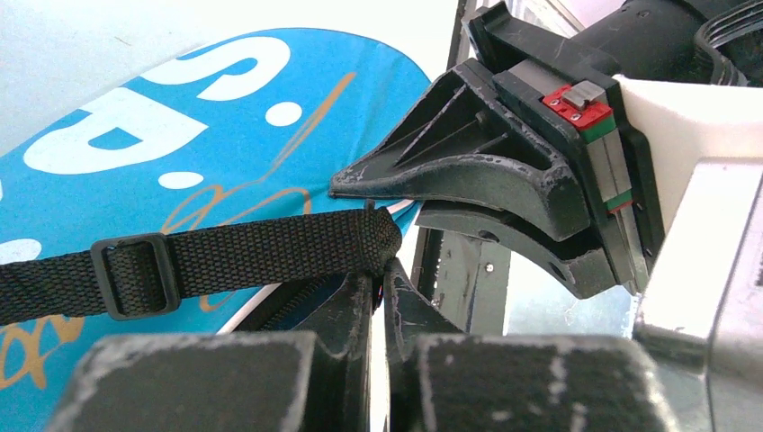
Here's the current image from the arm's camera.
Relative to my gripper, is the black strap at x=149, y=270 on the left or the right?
left

